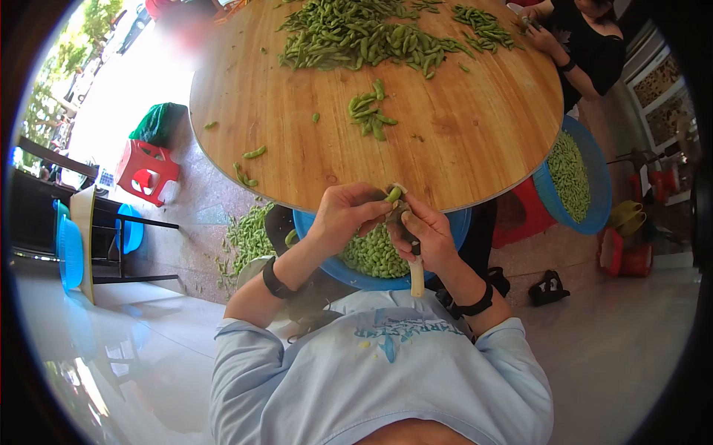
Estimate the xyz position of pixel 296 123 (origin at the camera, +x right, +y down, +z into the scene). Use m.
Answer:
(-0.123, -0.177, 0.406)

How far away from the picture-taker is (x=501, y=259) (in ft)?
3.464

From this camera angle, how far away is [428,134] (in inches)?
15.14

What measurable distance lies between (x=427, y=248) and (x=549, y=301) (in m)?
1.219

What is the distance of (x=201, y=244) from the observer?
1.198 metres

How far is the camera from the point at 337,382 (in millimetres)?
189

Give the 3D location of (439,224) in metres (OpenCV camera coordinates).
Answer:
(0.104, 0.013, 0.290)

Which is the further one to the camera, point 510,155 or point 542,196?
point 542,196

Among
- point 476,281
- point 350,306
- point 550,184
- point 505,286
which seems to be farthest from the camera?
point 505,286

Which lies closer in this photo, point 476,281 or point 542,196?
point 476,281

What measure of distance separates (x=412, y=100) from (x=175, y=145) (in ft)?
5.957

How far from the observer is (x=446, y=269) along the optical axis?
0.971 feet

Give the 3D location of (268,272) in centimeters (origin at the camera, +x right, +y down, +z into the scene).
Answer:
(-13.2, 8.4, 30.3)

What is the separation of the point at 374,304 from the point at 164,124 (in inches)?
73.10

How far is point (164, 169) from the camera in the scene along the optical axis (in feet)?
3.893

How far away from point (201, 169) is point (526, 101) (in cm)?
171.3

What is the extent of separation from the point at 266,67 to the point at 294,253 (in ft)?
1.524

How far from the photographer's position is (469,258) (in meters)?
0.868

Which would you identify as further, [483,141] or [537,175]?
[537,175]

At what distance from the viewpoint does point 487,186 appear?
0.363 m

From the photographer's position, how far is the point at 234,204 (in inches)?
47.49

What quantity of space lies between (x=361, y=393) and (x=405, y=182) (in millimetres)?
314

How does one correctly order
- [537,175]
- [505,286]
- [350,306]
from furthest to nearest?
[505,286] → [537,175] → [350,306]
